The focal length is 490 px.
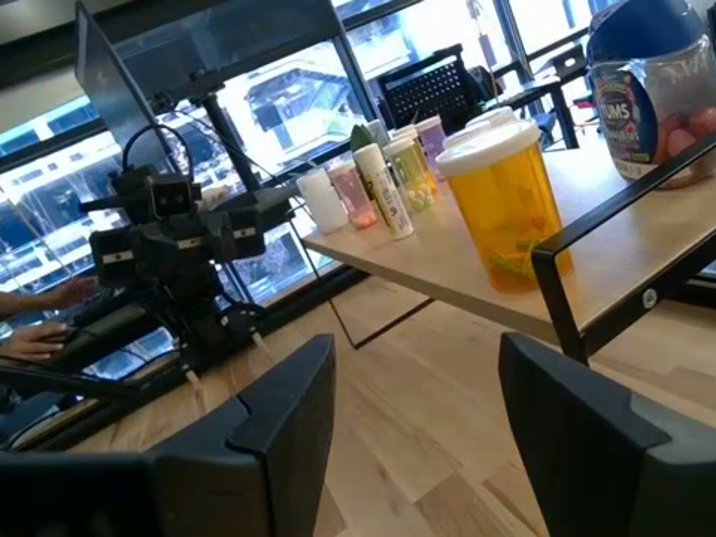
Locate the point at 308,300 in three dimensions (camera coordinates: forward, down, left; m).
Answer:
(0.787, 0.052, 0.080)

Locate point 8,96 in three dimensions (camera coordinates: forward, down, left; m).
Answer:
(3.268, -1.140, 2.312)

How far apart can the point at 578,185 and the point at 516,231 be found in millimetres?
117

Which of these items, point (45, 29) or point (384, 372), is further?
point (45, 29)

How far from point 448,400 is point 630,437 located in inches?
14.40

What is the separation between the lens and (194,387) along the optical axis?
68.1cm

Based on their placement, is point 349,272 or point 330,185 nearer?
point 330,185

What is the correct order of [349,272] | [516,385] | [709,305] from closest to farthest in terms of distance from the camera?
[516,385]
[709,305]
[349,272]

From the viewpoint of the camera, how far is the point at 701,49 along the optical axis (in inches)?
8.21

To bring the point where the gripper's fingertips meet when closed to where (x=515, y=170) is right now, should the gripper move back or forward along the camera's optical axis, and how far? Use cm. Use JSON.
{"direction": "forward", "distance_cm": 8.6}

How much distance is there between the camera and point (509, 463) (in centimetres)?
32.1

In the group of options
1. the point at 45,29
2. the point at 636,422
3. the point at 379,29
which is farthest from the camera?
the point at 379,29

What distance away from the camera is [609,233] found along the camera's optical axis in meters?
0.23

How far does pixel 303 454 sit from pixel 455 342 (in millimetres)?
435

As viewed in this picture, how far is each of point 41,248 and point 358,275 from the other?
3516mm

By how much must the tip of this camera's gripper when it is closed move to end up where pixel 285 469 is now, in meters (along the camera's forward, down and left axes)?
(-0.042, 0.009, 0.025)

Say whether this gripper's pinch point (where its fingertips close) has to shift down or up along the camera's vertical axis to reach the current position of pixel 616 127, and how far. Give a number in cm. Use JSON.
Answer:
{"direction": "up", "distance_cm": 9.1}

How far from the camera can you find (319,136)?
3.85m

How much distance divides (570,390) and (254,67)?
397.5 centimetres

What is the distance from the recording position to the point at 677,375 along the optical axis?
32.6 centimetres

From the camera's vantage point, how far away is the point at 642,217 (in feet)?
0.74

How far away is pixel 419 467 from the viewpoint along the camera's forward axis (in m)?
0.35

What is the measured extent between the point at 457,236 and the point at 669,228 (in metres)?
0.14

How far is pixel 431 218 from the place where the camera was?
38.8 centimetres

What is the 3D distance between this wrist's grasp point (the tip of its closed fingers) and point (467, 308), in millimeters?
136

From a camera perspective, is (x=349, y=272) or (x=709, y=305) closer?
(x=709, y=305)

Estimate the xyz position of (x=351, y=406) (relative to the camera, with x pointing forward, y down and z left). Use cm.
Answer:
(46.8, 13.4, 0.6)
